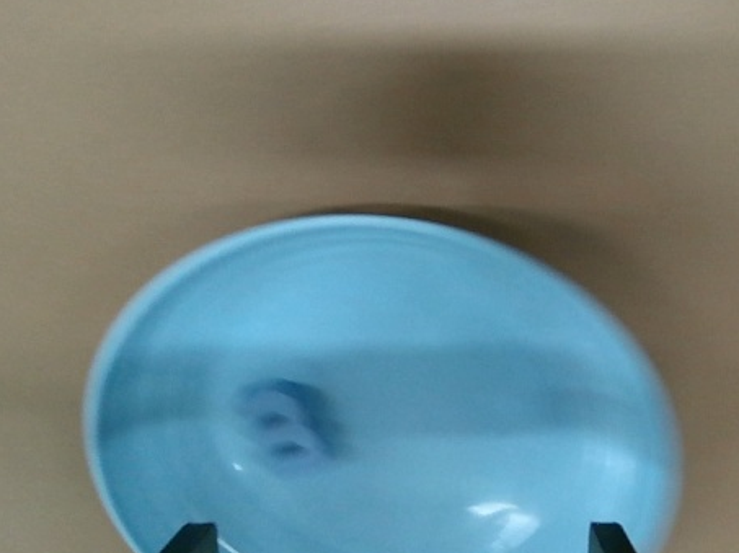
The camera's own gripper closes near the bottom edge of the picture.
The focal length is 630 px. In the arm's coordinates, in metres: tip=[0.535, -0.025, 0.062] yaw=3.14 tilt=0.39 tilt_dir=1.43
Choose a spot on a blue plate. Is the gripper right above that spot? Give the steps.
Blue plate: pixel (384, 439)
Where the gripper would land: (425, 389)
Gap right in the image ~ -0.016 m
Gap up in the image ~ -0.022 m
Image right, in the arm's axes = (cos(yaw), sin(yaw)) = (cos(3.14), sin(3.14)) = (-1.000, 0.002)
Image up, in the arm's axes = (-sin(yaw), cos(yaw)) = (-0.002, -1.000)
Move = gap right * image right + gap up * image up = -0.016 * (-1.000, 0.002) + (-0.022) * (-0.002, -1.000) = (0.016, 0.022) m
New position = tip + move = (0.535, -0.025) + (0.016, 0.022) = (0.551, -0.003) m
Distance to move = sqrt(0.016**2 + 0.022**2) = 0.027 m
Lined up (within 0.02 m)? 0.027 >= 0.02, so no
